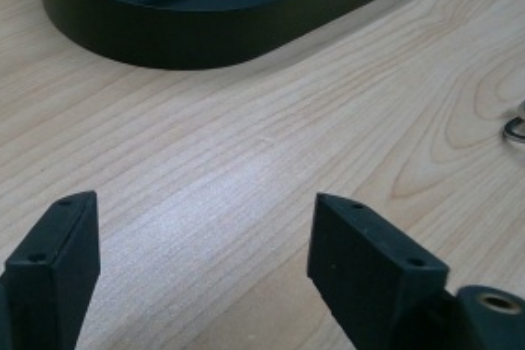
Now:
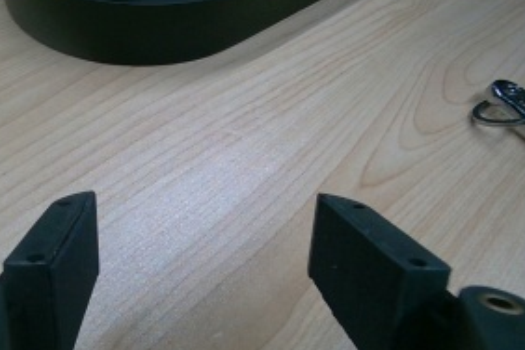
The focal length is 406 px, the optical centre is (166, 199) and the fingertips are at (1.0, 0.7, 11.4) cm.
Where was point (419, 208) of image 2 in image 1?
[450, 221]
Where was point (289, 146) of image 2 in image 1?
[321, 154]
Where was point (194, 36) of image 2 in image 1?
[228, 43]
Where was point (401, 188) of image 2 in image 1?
[432, 201]
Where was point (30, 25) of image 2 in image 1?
[66, 25]
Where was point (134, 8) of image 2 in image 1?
[167, 13]
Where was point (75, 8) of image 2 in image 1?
[113, 11]
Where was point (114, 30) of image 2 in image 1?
[150, 34]
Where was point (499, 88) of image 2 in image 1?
out of view
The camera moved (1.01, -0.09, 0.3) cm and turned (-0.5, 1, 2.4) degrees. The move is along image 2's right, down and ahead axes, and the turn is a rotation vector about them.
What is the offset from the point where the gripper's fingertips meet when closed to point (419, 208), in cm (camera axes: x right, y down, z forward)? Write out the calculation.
Match in image 1: (450, 221)
Lens distortion: small
Without the rotation = (450, 221) rotated by (0.5, -1, -2.4) degrees = (440, 206)
Disparity in x = 440 − 419 = 21 px
Pixels from centre = 440 − 166 = 274 px
Depth = (focal length × move right − pixels from centre × move ahead) ÷ disparity = (406 × 1.01 − 274 × 0.3) ÷ 21 = (410.06 − 82.2) ÷ 21 = 327.86 ÷ 21 = 15.6 cm
Right of the camera = (x − centre x) × depth ÷ focal length = (419 − 166) × 15.6 ÷ 406 = 9.7 cm
Down from the camera = (y − centre y) × depth ÷ focal length = (208 − 199) × 15.6 ÷ 406 = 0.3 cm
Offset = (right, down, depth) − fingertips = (9.7, 0.3, 15.6) − (1.0, 0.7, 11.4) = (8.7, -0.4, 4.2) cm
Would closing now pinch that exact spot? no
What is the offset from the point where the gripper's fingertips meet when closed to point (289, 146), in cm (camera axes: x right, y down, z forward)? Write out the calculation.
Match in image 1: (321, 154)
Lens distortion: small
Without the rotation = (321, 154) rotated by (0.5, -1, -2.4) degrees = (311, 144)
Disparity in x = 311 − 289 = 22 px
Pixels from centre = 311 − 166 = 145 px
Depth = (focal length × move right − pixels from centre × move ahead) ÷ disparity = (406 × 1.01 − 145 × 0.3) ÷ 22 = (410.06 − 43.5) ÷ 22 = 366.56 ÷ 22 = 16.7 cm
Right of the camera = (x − centre x) × depth ÷ focal length = (289 − 166) × 16.7 ÷ 406 = 5.1 cm
Down from the camera = (y − centre y) × depth ÷ focal length = (146 − 199) × 16.7 ÷ 406 = -2.2 cm
Offset = (right, down, depth) − fingertips = (5.1, -2.2, 16.7) − (1.0, 0.7, 11.4) = (4.1, -2.9, 5.3) cm
Would closing now pinch that exact spot? no
